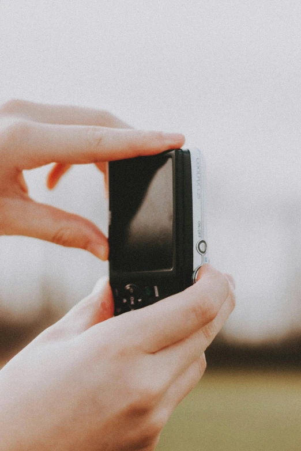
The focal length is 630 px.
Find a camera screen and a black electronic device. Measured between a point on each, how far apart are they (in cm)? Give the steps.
Camera screen: at (142, 213), depth ≈ 33.3 cm
Black electronic device: at (156, 226), depth ≈ 32.3 cm
Difference across the image ≈ 1.0 cm
Depth difference = 33.3 - 32.3 = 1.0 cm
Total distance = sqrt(difference across the image^2 + depth difference^2) = sqrt(1.0^2 + 1.0^2) = 1.4 cm
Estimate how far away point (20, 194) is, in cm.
33.2
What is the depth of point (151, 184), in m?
0.327
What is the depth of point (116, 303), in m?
0.330
